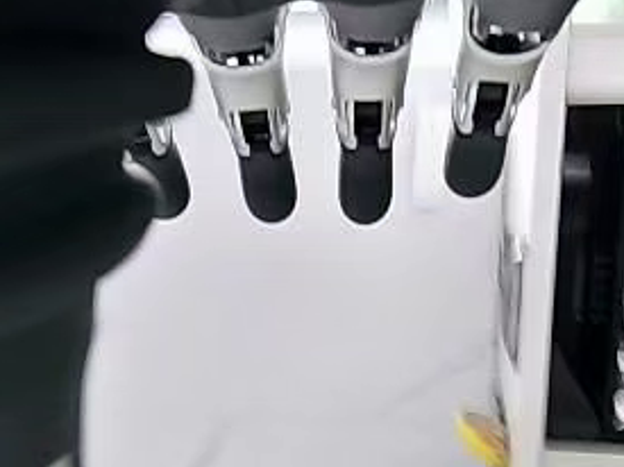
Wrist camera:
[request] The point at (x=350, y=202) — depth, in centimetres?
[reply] 22.9 cm.
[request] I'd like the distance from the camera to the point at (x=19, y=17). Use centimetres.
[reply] 5.0 cm.
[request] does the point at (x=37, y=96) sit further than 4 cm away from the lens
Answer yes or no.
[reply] Yes.
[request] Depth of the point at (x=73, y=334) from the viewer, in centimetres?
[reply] 6.1 cm.
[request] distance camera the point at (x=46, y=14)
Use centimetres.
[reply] 5.1 cm.
